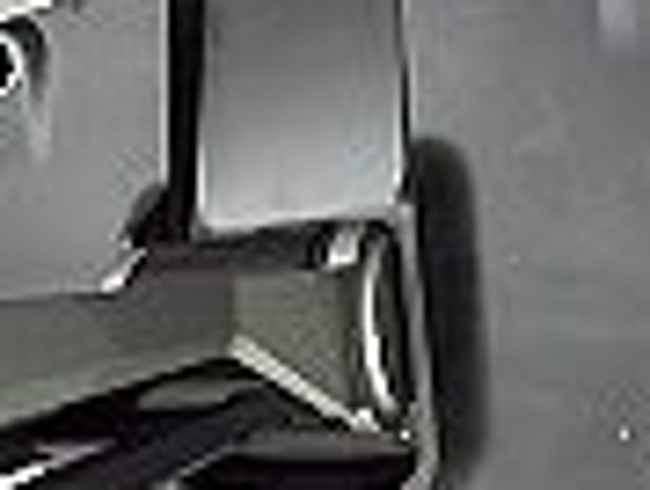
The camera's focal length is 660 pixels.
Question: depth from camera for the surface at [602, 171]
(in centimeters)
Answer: 37.4 cm

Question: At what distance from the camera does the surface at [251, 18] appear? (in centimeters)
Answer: 55.1 cm

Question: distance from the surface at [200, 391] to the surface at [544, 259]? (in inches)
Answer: 8.3 in

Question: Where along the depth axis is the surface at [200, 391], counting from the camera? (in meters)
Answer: 0.287 m

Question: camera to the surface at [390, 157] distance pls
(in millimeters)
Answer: 460 mm

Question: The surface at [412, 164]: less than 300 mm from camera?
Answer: no

